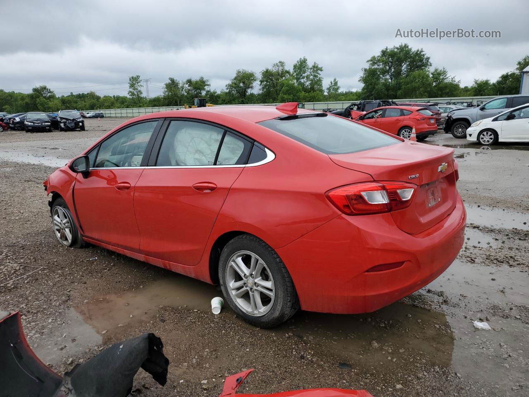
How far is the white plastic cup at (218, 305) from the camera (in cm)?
328.5
